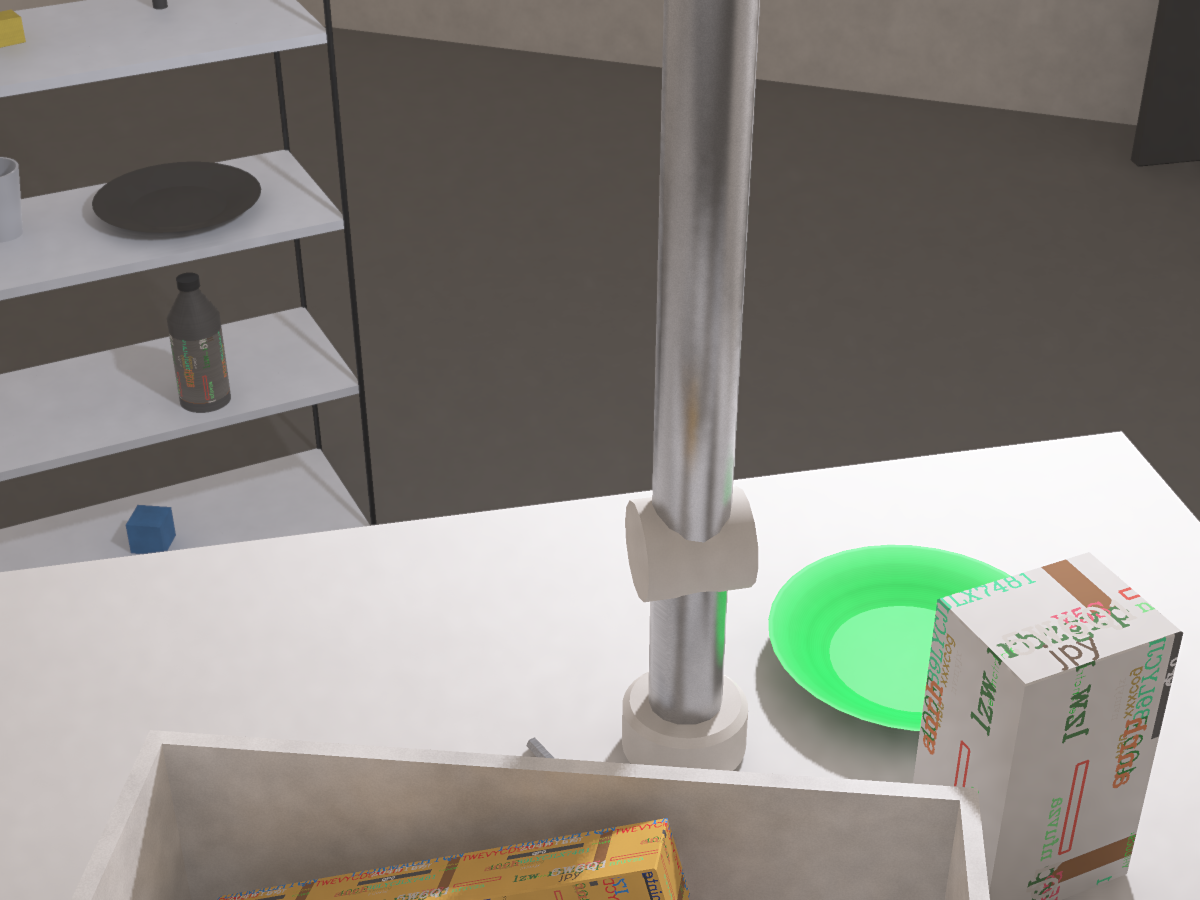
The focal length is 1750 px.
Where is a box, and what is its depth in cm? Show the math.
Location: (1049, 720)
Endpoints: (922, 710), (1157, 741)
Span in the image = √((1157 - 922)² + (741 - 710)²) = 237 px
Real span ≈ 11.2 cm
Distance from the camera = focal length · real span / span in the image = 1750 · 11.2 / 237 = 82.7 cm
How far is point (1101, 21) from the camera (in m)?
3.78
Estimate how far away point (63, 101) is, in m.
4.00
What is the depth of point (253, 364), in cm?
248.8
